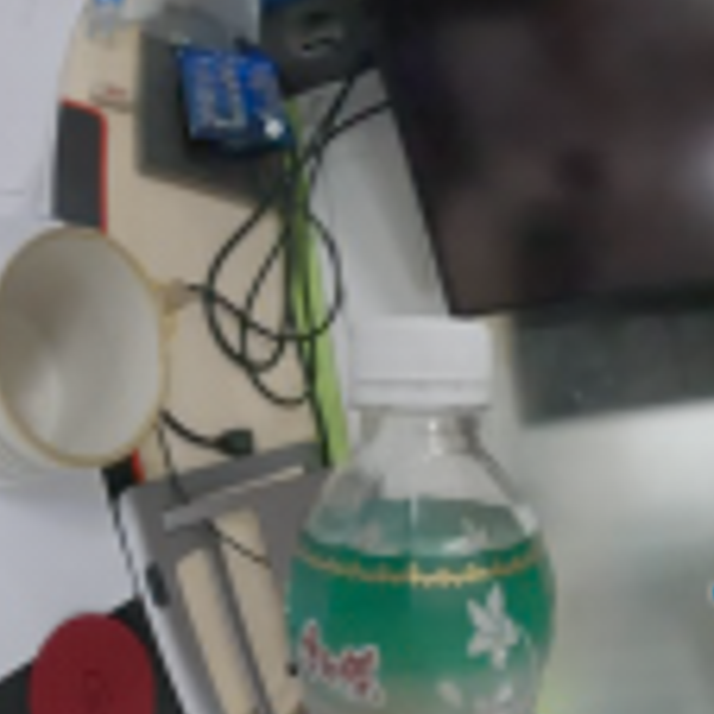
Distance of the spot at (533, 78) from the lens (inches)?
around 13.2 in

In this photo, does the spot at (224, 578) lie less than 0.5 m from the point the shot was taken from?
yes

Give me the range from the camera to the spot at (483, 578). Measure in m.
around 0.086 m

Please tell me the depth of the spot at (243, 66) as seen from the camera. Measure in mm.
around 406 mm

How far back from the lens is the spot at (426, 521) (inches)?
around 3.6 in

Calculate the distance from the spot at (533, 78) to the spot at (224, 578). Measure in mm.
around 391 mm

